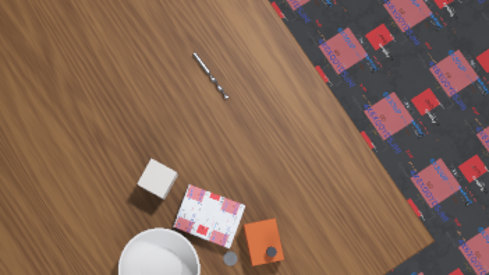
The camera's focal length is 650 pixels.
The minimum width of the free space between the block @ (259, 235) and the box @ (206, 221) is 0.7 centimeters.
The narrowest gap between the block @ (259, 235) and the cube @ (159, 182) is 12.3 centimeters.
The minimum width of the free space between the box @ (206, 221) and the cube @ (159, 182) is 2.3 centimeters.
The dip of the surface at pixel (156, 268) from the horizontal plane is 0 deg.
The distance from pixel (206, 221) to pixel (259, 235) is 8.1 centimeters.
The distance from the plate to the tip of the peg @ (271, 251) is 1.3 centimeters.
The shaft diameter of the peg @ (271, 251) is 1.4 centimeters.
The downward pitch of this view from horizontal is 80 deg.
